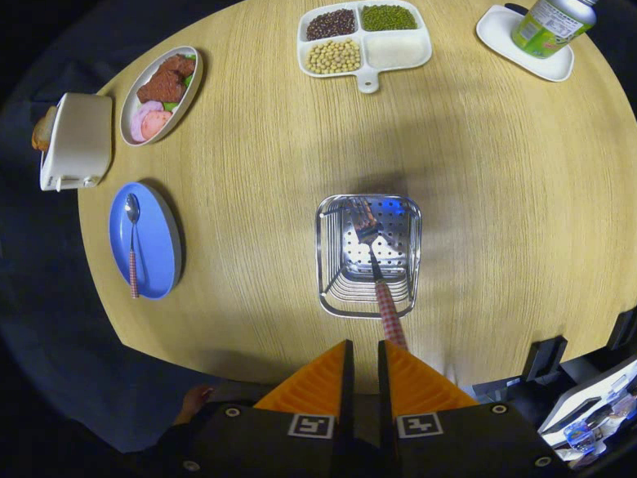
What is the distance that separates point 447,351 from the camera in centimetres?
28.2

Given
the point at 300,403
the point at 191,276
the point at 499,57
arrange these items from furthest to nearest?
1. the point at 191,276
2. the point at 499,57
3. the point at 300,403

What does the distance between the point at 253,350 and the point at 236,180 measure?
279 mm

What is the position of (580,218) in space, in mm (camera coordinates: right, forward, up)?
(305, 202, 28)

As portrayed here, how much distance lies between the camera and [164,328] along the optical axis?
0.438 m

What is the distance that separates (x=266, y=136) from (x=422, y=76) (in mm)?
198

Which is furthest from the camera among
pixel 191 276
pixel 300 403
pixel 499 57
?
pixel 191 276

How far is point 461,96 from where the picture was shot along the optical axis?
0.729 feet

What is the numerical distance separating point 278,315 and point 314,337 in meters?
0.057

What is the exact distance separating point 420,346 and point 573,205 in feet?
0.908

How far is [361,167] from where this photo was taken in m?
0.271

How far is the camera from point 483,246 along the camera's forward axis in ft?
0.812

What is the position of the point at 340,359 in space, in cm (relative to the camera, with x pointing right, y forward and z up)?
(0.8, 11.9, -6.8)

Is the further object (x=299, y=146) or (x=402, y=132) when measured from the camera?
(x=299, y=146)

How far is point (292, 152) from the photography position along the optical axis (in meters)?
0.291

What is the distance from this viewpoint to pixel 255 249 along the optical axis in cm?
33.0

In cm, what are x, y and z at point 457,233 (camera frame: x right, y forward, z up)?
(14.5, 25.4, 0.7)

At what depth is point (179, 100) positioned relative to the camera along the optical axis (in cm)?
32.0

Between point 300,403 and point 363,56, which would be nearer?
point 300,403

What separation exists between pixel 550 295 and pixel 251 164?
1.364 feet

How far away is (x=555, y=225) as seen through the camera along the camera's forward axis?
0.215m

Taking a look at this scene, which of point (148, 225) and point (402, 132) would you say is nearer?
point (402, 132)

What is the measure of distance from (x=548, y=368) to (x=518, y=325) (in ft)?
0.390
